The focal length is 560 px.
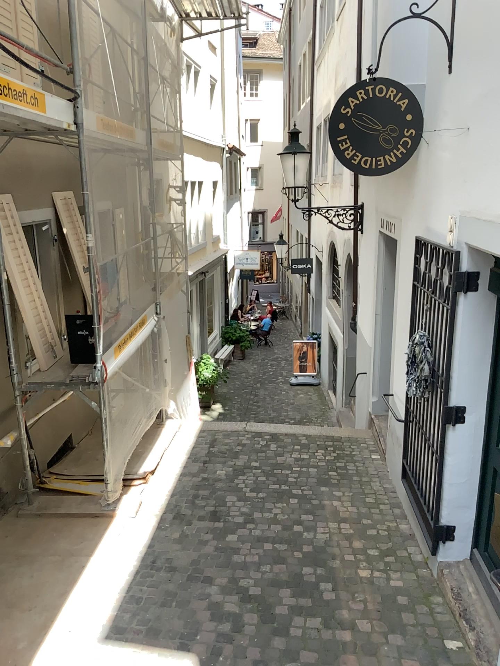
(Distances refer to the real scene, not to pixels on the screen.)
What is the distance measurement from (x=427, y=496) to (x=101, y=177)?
3.54 m

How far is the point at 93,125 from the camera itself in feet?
14.4

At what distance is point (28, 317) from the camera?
15.7ft

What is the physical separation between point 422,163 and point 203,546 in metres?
3.32

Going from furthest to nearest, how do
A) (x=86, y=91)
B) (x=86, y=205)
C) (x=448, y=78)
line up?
(x=86, y=205) > (x=86, y=91) > (x=448, y=78)

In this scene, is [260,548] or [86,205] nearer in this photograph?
[260,548]

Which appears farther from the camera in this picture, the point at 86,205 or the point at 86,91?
the point at 86,205

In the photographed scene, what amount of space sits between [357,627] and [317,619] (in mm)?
233

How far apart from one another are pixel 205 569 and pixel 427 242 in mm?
2846

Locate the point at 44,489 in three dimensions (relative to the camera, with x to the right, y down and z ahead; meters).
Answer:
(-1.85, 1.41, 4.97)

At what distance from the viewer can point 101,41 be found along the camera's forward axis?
175 inches

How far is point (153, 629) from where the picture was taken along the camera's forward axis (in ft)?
10.7

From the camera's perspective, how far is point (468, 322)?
3.32m

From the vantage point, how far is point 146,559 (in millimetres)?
4023

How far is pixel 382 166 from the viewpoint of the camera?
3.62 metres

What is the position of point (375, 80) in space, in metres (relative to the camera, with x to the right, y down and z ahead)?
(0.80, -1.61, 3.58)

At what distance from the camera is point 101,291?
186 inches

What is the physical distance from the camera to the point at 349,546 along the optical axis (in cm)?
424

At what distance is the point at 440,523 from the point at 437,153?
254 cm

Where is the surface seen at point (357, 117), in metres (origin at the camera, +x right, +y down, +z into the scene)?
(0.68, -1.38, 3.59)

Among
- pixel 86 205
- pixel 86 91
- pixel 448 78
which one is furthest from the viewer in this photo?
pixel 86 205

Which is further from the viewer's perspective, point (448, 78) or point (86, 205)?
point (86, 205)

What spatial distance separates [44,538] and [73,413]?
3.47ft
